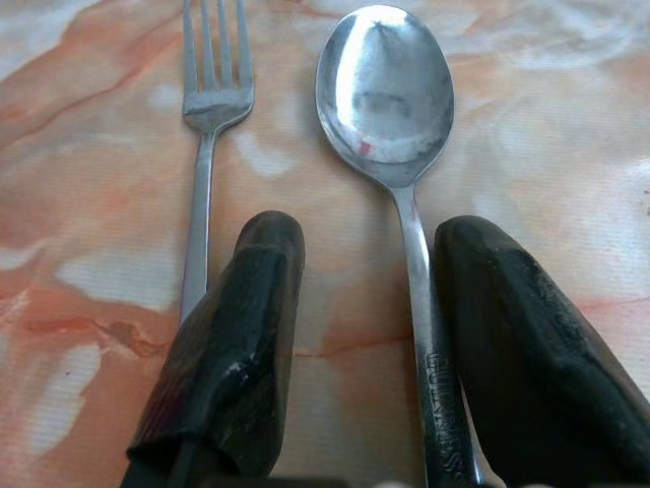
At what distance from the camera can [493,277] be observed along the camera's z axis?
7.3 centimetres

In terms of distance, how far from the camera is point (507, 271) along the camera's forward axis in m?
0.07

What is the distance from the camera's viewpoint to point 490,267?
2.95 inches

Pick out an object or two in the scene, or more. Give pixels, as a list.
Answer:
- fork (208, 113)
- spoon (391, 113)

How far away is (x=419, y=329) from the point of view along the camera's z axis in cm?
9.0

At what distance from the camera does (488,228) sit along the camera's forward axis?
87mm

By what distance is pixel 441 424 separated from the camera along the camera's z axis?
0.08 m

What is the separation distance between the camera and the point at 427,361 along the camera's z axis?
0.09 metres
